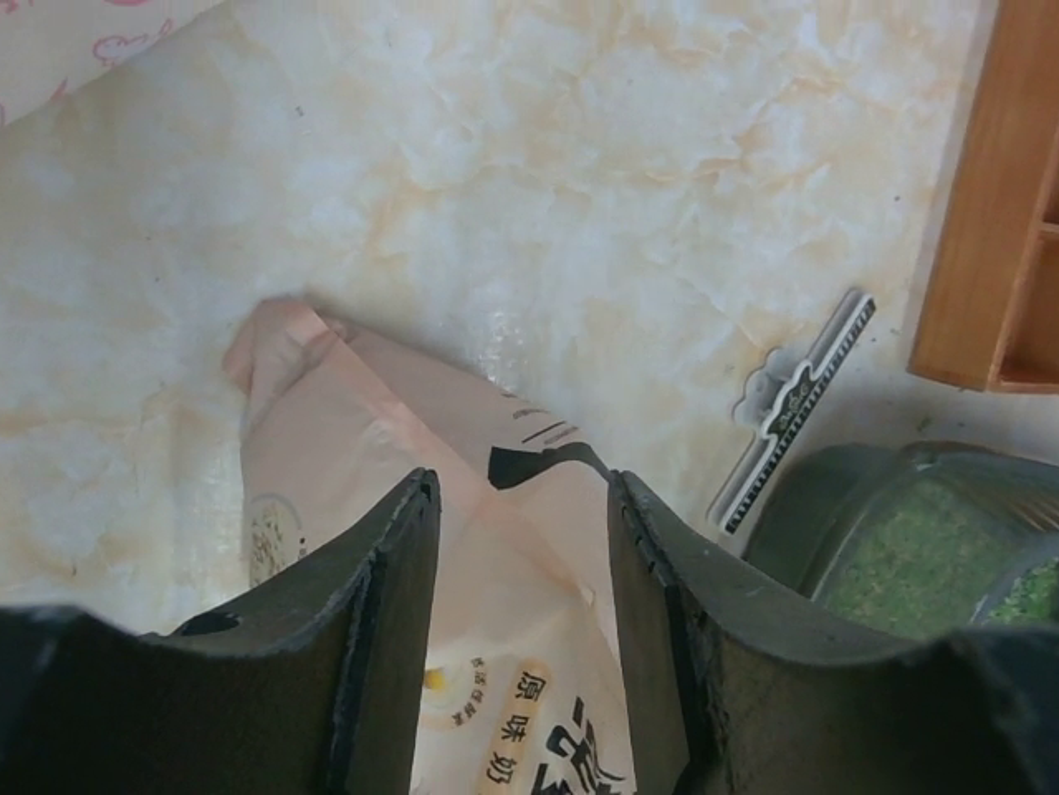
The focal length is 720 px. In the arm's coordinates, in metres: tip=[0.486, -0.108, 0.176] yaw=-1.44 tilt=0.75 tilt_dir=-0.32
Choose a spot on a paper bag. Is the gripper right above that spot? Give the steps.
Paper bag: pixel (363, 413)
Spot straight below the gripper: (416, 401)
Offset right in the image ≈ -0.016 m
Offset up in the image ≈ -0.004 m
Image right, in the arm's axes = (cos(yaw), sin(yaw)) = (cos(-1.44), sin(-1.44)) = (0.130, -0.991)
Image up, in the arm's axes = (-sin(yaw), cos(yaw)) = (0.991, 0.130)
Move = offset right * image right + offset up * image up = -0.016 * (0.130, -0.991) + (-0.004) * (0.991, 0.130) = (-0.006, 0.015) m
Target = tip + move = (0.486, -0.108) + (-0.006, 0.015) = (0.480, -0.093) m
Length of the move = sqrt((-0.006)^2 + 0.015^2) = 0.016 m
Lined up (within 0.02 m)? 0.016 < 0.02, so yes
